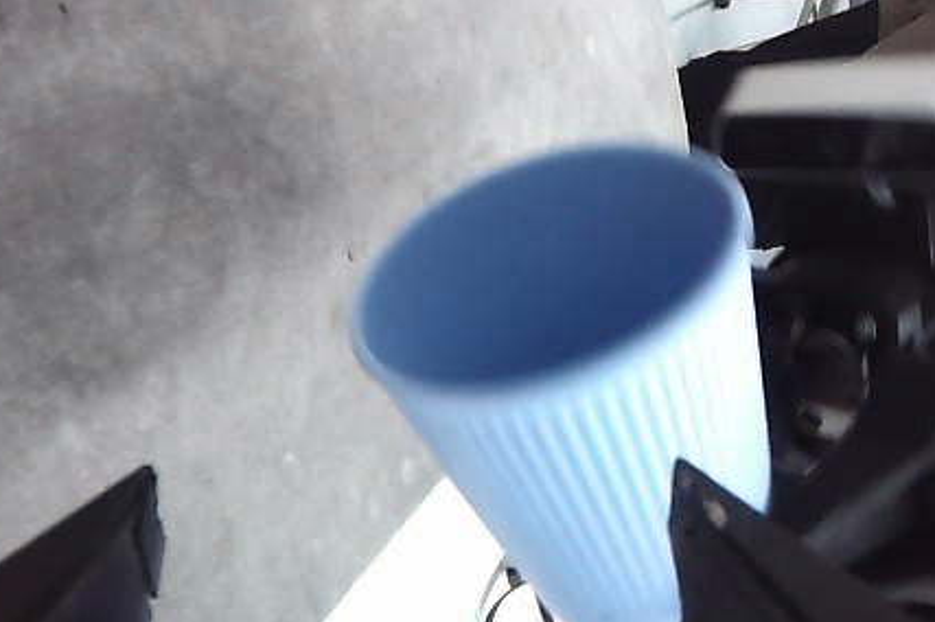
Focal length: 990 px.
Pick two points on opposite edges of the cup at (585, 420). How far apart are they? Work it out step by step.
Actual span ≈ 6.2 cm
Edge pixels: (471, 505), (752, 297)
Span in pixels = √((752 − 471)² + (505 − 297)²) = 350 px
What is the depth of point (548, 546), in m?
0.178
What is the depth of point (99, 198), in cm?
33.0
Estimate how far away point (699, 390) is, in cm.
15.7
